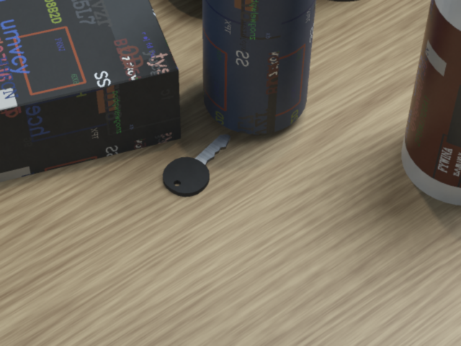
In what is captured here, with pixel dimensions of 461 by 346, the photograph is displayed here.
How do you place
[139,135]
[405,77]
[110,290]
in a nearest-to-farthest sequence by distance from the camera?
[110,290]
[139,135]
[405,77]

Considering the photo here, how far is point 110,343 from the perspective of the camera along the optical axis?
57.1cm

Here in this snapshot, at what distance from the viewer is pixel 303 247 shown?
610 mm

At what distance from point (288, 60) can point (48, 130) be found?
0.440 feet

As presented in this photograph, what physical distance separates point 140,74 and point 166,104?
2.9 cm

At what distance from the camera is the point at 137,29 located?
631mm

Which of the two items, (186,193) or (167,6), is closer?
(186,193)

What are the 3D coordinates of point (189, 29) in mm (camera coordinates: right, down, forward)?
(-26, -89, 714)

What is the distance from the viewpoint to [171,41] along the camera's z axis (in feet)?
2.321

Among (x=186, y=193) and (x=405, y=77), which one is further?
(x=405, y=77)

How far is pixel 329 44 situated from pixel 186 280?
19.5 cm

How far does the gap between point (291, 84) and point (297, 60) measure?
0.017 m

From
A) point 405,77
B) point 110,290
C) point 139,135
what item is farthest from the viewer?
point 405,77

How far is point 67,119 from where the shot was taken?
0.614 m

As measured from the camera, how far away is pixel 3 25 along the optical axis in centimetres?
63.2

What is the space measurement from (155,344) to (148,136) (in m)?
0.130

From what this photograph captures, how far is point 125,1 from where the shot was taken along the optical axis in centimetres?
64.6

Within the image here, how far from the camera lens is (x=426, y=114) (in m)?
0.597

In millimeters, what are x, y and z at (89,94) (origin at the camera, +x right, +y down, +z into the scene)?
(-74, -42, 605)

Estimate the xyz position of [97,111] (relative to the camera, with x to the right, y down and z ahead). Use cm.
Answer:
(-7.2, -3.3, 61.7)

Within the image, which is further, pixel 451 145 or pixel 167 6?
pixel 167 6

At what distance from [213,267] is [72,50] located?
140mm

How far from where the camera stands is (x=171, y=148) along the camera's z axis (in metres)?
0.652
